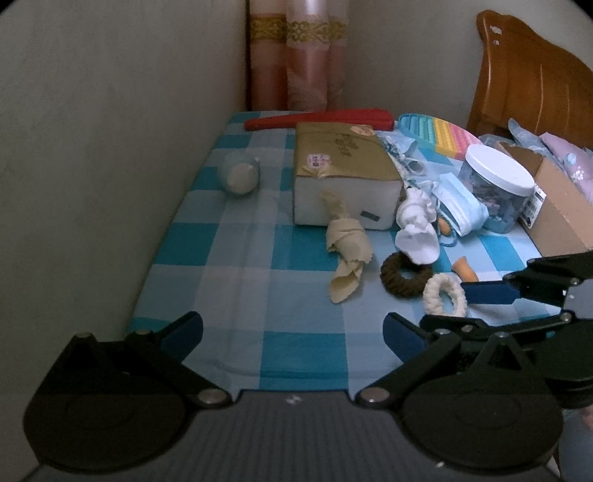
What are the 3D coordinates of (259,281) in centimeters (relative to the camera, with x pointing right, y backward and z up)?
(-2.7, -21.5, -2.6)

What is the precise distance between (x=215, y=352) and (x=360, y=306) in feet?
0.359

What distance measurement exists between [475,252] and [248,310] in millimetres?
233

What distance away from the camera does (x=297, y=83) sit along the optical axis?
1.752 feet

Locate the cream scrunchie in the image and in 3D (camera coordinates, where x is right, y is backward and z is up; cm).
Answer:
(431, 292), at (10.2, -18.4, -3.3)

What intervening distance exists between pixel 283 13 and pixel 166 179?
1.701 feet

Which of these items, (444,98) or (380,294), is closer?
(380,294)

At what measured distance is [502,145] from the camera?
31.3 centimetres

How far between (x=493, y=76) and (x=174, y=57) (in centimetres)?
122.7

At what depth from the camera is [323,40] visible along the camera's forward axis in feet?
1.471

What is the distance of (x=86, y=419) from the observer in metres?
0.041

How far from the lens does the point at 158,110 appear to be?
212 millimetres

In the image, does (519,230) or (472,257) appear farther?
(519,230)

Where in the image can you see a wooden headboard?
(530, 85)

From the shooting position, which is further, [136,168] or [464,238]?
[464,238]

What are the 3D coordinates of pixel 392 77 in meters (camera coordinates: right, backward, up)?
(0.432, -0.983, 0.748)

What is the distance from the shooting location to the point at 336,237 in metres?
0.229

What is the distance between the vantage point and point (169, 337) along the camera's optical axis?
0.100 metres

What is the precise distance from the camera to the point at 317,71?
1.650ft
